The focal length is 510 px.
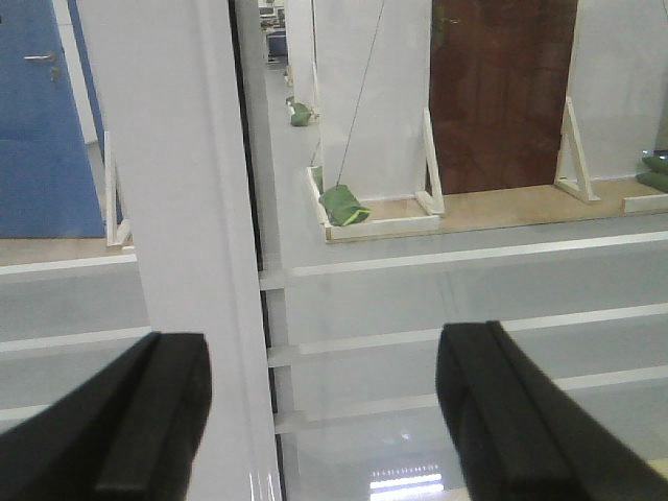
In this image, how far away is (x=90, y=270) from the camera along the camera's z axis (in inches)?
15.37

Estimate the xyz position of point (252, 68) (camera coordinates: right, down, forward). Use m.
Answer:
(-0.047, -0.105, 0.336)

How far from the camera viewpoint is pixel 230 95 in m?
0.315

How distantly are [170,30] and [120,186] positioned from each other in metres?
0.120

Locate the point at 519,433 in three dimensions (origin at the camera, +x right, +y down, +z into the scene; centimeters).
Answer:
(2.9, 3.1, 7.9)

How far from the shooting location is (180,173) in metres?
0.315

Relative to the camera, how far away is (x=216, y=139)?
1.039ft

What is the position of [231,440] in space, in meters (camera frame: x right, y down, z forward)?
(-0.072, 0.163, 0.401)

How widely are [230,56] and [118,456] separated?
0.913ft

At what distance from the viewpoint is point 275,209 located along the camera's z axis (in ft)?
1.226

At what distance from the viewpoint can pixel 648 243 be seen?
0.380 meters

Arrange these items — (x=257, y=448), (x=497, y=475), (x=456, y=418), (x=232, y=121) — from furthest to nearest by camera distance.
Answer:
(x=257, y=448), (x=232, y=121), (x=456, y=418), (x=497, y=475)

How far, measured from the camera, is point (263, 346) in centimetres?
36.9

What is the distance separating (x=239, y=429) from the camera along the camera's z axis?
15.41 inches

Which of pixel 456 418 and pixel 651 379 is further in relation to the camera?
pixel 651 379

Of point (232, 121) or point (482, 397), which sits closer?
point (482, 397)

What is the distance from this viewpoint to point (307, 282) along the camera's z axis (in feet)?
1.277

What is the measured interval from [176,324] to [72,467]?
30.7 cm

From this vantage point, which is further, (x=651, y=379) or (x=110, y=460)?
(x=651, y=379)

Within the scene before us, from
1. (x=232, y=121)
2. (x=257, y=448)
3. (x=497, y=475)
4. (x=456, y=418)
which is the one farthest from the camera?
(x=257, y=448)

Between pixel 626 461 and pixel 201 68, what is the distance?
0.970 feet

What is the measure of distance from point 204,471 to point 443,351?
38.4cm

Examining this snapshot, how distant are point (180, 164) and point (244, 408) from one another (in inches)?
7.32
